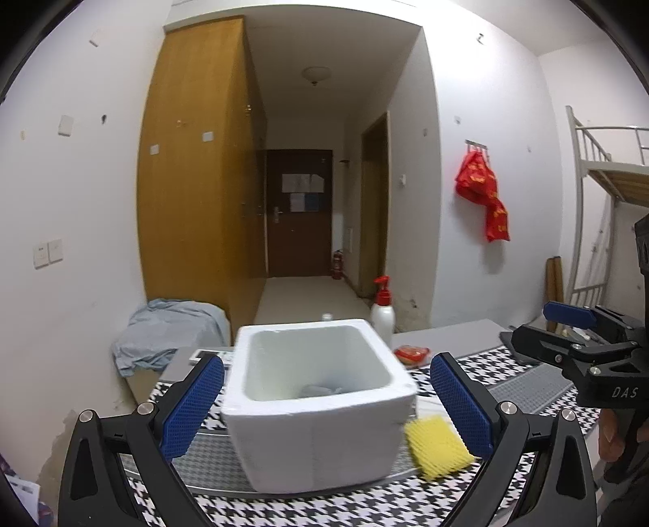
From where the picture was taken, point (299, 150) is about 3.49 m away.
The camera sees point (422, 120) at a depth of 1.36 m.
From point (469, 121) to point (422, 120) it is 0.34 m.
From the viewpoint of this photo, point (396, 177) is 1.89 m away.
Point (266, 459) sits 0.19 m from the camera.
The image puts point (469, 121) at a depth of 1.19 m.
